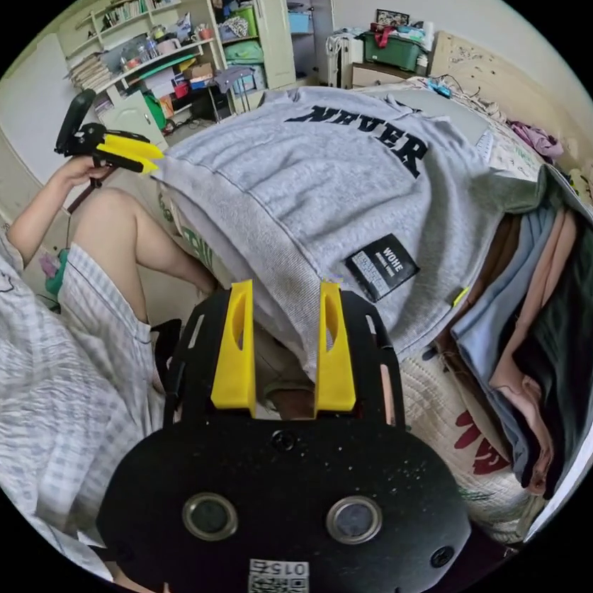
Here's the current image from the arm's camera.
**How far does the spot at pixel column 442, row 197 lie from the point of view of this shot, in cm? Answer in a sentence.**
The spot at pixel column 442, row 197 sits 24.8 cm from the camera.

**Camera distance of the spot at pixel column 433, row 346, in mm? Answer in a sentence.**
From the viewpoint of this photo, the spot at pixel column 433, row 346 is 221 mm away.

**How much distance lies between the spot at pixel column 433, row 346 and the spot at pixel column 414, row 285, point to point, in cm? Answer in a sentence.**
The segment joining the spot at pixel column 433, row 346 and the spot at pixel column 414, row 285 has a length of 8.4 cm.

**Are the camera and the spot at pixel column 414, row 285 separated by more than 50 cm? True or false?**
False

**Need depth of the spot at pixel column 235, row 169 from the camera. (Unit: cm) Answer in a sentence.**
The range from the camera to the spot at pixel column 235, row 169 is 28.0 cm.

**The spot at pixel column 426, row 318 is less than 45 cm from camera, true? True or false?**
True

